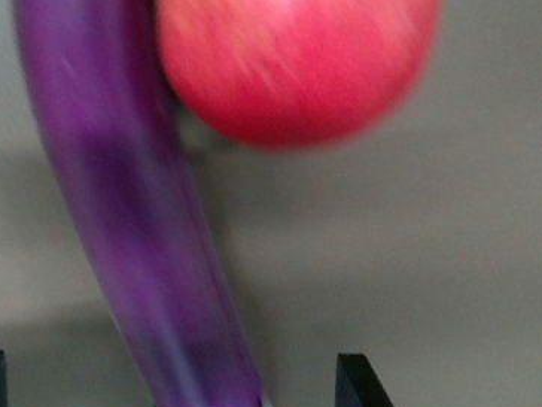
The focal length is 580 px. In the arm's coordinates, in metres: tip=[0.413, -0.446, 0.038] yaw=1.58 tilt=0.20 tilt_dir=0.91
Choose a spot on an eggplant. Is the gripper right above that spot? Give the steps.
Eggplant: pixel (100, 97)
Going straight down, the gripper lands at: (166, 333)
Offset right in the picture ≈ -0.016 m
Offset up in the picture ≈ 0.076 m
Picture right, in the arm's axes = (cos(yaw), sin(yaw)) = (cos(1.58), sin(1.58)) = (-0.009, 1.000)
Picture up, in the arm's axes = (-sin(yaw), cos(yaw)) = (-1.000, -0.009)
Move = offset right × picture right + offset up × picture up = -0.016 × (-0.009, 1.000) + 0.076 × (-1.000, -0.009) = (-0.076, -0.017) m
Target = tip + move = (0.413, -0.446) + (-0.076, -0.017) = (0.337, -0.463) m
Distance to move = √((-0.076)² + (-0.017)²) = 0.078 m
Lined up (within 0.02 m)? 0.078 ≥ 0.02, so no
